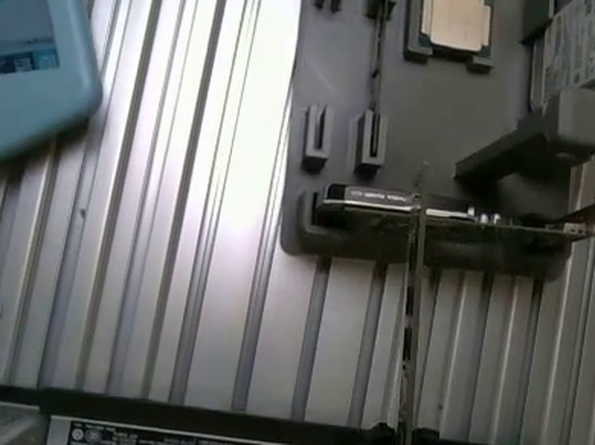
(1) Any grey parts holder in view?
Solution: yes
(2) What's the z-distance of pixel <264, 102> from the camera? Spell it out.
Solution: sixteen inches
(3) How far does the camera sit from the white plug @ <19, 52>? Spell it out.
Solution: not in view
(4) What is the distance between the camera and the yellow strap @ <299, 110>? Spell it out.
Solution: not in view
